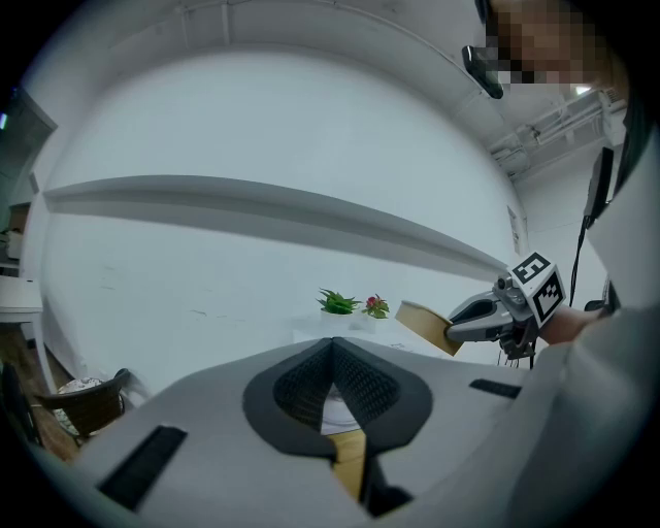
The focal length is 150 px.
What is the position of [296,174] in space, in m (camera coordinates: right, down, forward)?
(-0.125, -0.318, 0.504)

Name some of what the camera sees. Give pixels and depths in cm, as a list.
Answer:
- container (425,324): 22.8 cm

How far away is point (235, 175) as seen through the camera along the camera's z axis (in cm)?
44.4

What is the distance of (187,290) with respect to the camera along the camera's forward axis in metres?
0.499

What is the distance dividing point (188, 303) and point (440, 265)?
4.437ft

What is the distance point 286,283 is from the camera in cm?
62.0

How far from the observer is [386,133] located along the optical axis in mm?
663

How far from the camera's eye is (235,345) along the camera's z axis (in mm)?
533

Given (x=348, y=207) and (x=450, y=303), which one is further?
(x=450, y=303)

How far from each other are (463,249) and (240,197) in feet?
4.210

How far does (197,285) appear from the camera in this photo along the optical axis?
0.515 metres

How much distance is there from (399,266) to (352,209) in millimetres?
400

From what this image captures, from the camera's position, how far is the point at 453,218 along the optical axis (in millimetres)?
731

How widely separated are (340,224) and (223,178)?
1.685 ft

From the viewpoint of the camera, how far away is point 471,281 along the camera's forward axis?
0.982 metres

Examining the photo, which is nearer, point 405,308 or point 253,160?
point 405,308

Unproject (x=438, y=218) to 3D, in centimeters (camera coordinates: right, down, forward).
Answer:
(55.0, -23.4, 68.9)

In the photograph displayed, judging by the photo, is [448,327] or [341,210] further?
[341,210]
